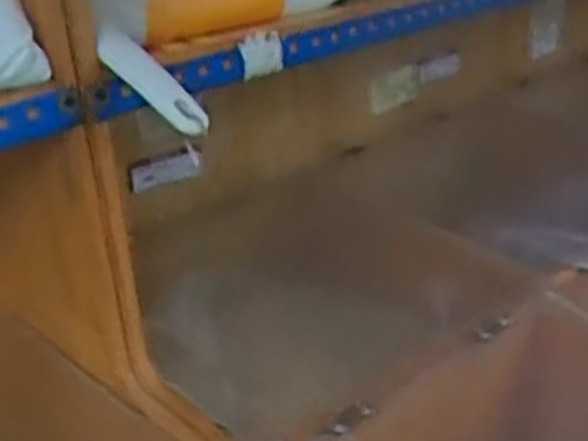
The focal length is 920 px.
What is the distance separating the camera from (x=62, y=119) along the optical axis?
70.7cm

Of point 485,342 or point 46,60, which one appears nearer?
point 46,60

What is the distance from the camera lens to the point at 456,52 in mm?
1284

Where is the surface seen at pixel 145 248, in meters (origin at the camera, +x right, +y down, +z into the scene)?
(-0.188, 0.035, 1.178)

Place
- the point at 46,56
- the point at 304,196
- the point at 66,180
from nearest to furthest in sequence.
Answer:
1. the point at 46,56
2. the point at 66,180
3. the point at 304,196

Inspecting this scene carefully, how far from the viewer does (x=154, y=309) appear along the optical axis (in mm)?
1214

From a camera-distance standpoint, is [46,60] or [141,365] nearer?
[46,60]

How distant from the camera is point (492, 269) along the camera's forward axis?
3.455ft

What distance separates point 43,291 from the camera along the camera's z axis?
85.3 cm

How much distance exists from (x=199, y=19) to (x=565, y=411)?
1.743ft

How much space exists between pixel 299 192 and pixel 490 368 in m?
0.38

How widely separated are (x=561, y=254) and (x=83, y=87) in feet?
1.89

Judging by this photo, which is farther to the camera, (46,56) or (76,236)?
(76,236)

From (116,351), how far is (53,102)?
220 mm

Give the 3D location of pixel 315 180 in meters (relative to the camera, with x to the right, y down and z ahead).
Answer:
(0.027, -0.049, 1.147)

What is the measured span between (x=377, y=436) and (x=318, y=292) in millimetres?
376

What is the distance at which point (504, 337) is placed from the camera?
87.2cm

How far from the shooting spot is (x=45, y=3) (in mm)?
675

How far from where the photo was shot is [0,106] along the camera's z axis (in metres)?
0.67

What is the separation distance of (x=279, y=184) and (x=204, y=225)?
0.11m

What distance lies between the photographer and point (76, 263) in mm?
797

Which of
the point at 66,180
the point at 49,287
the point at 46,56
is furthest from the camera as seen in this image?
the point at 49,287

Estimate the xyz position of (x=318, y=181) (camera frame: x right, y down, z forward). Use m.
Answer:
(0.030, -0.047, 1.147)
